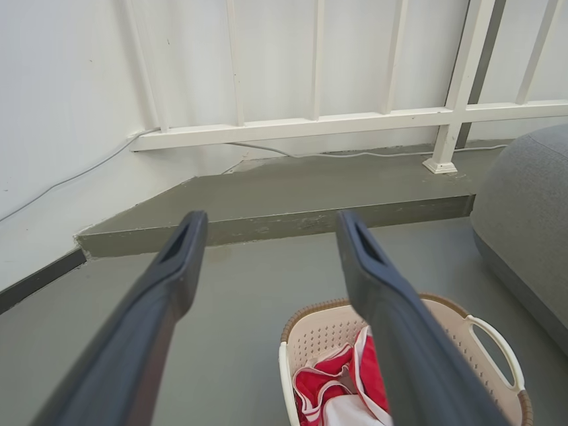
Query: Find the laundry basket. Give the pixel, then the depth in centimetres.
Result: (323, 335), 54.6 centimeters
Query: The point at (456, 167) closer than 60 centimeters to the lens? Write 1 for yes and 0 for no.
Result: 0
